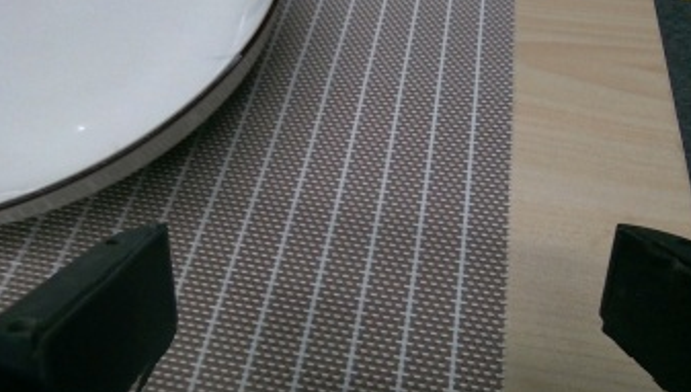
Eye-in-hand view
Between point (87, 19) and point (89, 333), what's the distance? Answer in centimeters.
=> Roughly 16.6 cm in a straight line.
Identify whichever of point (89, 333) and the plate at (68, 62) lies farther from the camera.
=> The plate at (68, 62) is deeper.
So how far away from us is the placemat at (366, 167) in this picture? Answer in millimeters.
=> 142 mm.
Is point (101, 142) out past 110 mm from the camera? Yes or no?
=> Yes.
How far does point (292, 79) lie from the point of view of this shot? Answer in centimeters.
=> The depth is 16.1 cm.
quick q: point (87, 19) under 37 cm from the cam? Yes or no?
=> Yes.
